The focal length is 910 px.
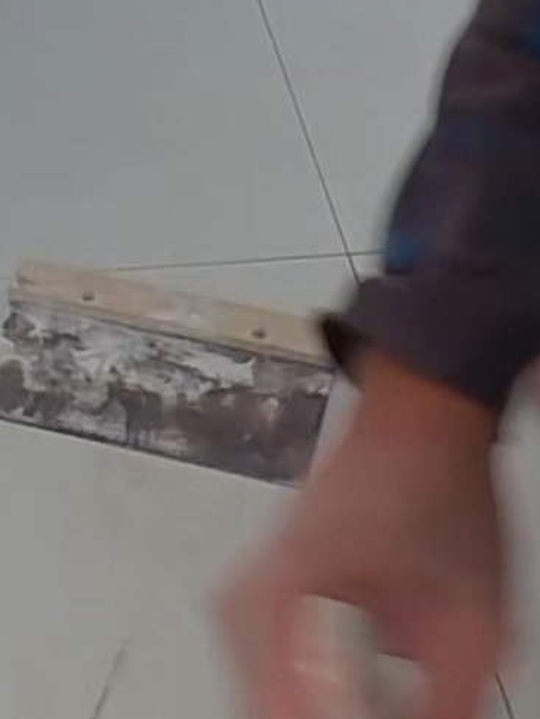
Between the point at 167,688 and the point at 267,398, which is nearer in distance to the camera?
the point at 167,688

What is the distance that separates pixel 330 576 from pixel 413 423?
55 millimetres

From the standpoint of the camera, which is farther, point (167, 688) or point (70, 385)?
point (70, 385)

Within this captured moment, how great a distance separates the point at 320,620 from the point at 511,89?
0.173 meters

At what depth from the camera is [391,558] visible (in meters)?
0.240

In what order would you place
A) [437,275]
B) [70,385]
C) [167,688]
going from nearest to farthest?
[437,275]
[167,688]
[70,385]

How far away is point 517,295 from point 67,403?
0.300 metres

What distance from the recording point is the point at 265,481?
48.6 centimetres

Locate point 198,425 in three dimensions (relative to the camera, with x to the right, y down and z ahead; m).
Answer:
(-0.040, 0.037, 0.506)

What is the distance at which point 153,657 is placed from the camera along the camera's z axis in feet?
1.315

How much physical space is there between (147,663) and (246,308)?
8.95 inches

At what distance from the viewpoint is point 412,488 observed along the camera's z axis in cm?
24.7

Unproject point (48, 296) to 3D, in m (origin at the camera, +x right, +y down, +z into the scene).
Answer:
(-0.135, -0.037, 0.551)

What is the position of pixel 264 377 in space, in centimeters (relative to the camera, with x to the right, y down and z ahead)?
(-0.4, 1.2, 53.3)

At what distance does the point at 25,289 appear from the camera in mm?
551

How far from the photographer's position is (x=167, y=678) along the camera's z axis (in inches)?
15.56

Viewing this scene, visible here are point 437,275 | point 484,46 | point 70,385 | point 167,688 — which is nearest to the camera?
point 437,275

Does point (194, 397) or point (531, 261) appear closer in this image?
point (531, 261)

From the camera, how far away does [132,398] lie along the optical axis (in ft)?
1.695

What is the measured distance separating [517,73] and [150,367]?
0.956 ft

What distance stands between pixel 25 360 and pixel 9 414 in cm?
4.1

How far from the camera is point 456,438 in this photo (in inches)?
10.35

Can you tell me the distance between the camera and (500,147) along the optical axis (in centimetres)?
28.8
